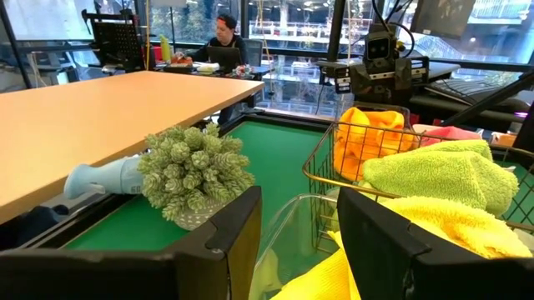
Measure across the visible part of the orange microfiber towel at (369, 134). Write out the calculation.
Physical size ~ 15.5 cm
Opposite edges: (334, 157), (401, 114)
Apparent size = sqrt((401 - 334)**2 + (157 - 114)**2) = 80 px
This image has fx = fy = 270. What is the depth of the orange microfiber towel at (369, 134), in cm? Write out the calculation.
Depth = focal length * physical size / apparent size = 270 * 15.5 / 80 = 52.3 cm
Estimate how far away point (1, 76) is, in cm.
323.4
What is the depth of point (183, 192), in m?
0.319
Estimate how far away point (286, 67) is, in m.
3.424
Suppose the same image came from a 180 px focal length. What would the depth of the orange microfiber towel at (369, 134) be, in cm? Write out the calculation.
Depth = focal length * physical size / apparent size = 180 * 15.5 / 80 = 34.9 cm
